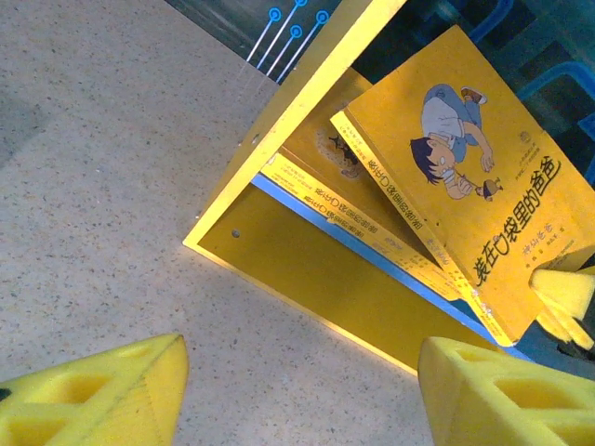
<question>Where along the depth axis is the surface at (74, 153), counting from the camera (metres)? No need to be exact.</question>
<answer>0.35 m</answer>
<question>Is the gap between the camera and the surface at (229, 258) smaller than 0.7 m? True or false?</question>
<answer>true</answer>
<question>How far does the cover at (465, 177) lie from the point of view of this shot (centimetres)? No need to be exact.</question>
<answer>26 cm</answer>
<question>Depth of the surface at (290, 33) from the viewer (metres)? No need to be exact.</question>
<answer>0.52 m</answer>
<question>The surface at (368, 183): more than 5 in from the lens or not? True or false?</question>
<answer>true</answer>
